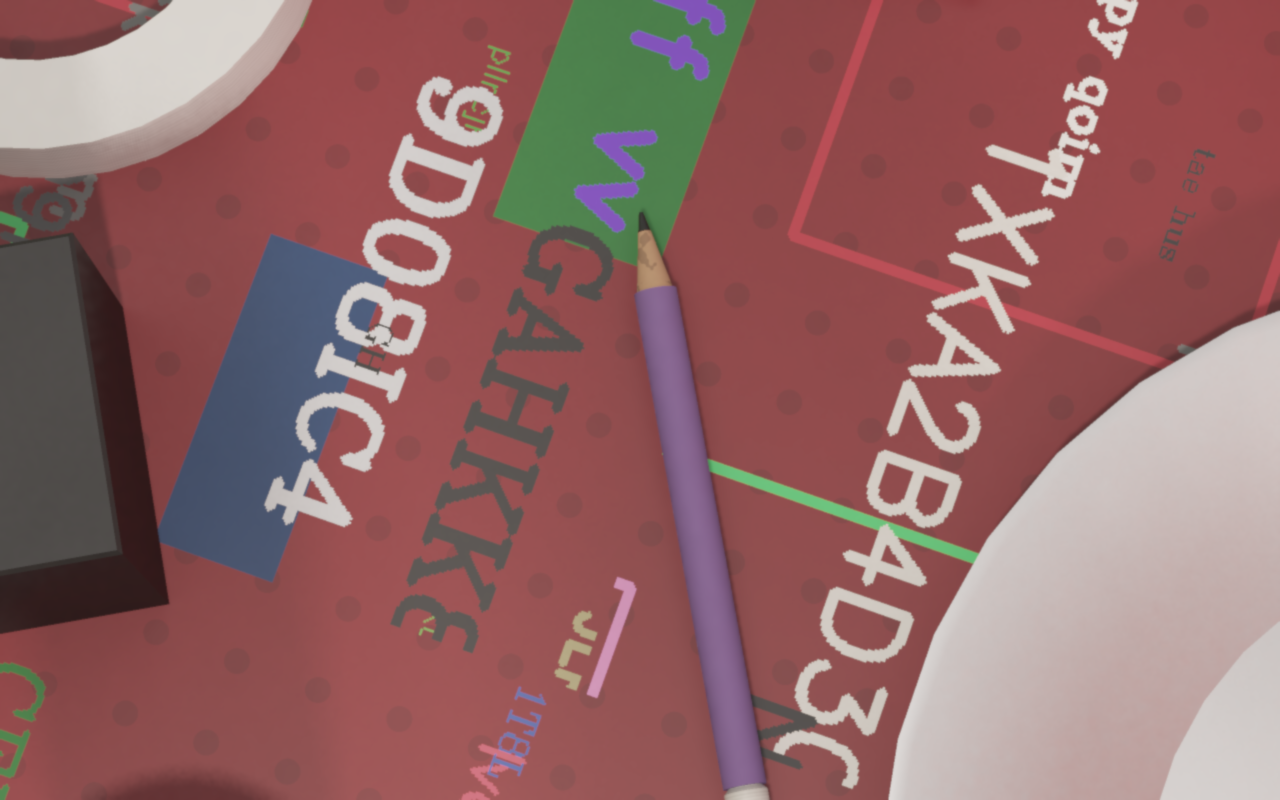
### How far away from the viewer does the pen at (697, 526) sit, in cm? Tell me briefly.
Around 79.1 cm.

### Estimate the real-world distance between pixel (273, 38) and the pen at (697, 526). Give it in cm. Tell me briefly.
Best guess: 12.6 cm.

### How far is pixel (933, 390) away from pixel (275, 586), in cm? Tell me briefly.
Around 13.3 cm, point to point.

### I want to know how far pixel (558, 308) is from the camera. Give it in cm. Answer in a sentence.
That's 80.8 cm.

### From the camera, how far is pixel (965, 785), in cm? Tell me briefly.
Around 77.3 cm.

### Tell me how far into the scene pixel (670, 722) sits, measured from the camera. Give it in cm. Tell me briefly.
Looks like 79.3 cm.

